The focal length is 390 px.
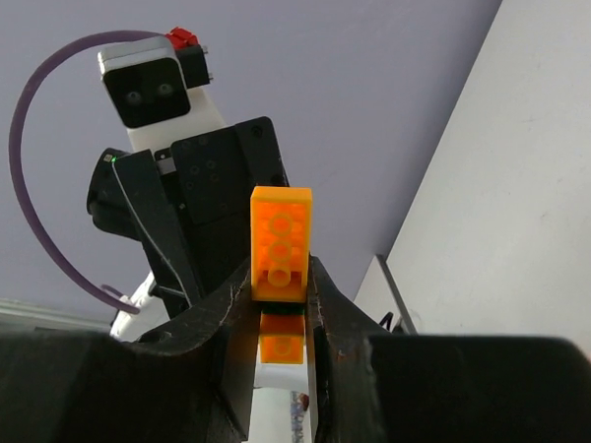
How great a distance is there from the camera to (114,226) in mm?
308

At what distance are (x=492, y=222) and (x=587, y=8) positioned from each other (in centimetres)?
25.6

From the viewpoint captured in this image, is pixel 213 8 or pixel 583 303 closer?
pixel 583 303

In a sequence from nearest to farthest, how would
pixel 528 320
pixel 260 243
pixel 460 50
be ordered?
pixel 260 243 < pixel 528 320 < pixel 460 50

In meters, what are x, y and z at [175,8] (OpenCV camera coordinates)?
(-0.189, -0.336, 0.600)

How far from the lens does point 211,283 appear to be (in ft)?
0.754

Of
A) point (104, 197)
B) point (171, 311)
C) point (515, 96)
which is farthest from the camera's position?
point (515, 96)

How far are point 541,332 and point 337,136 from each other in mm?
453

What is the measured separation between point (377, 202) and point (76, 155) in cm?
57.6

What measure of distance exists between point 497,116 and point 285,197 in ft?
1.726

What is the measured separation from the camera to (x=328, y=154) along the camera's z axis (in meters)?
0.726

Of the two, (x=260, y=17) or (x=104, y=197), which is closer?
(x=104, y=197)

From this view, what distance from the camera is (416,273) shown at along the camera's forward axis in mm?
664

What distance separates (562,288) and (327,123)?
0.454 meters

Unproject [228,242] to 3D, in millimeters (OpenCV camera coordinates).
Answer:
(-40, 13, 232)

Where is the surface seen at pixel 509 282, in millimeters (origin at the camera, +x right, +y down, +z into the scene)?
(249, 70, 446)

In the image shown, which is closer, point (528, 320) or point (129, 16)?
point (528, 320)

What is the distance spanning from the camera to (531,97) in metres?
0.470

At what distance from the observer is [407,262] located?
705 millimetres

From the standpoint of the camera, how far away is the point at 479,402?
0.100 ft

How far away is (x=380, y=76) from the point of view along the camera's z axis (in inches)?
25.99

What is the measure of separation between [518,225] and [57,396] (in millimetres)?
503

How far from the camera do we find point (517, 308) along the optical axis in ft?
1.398
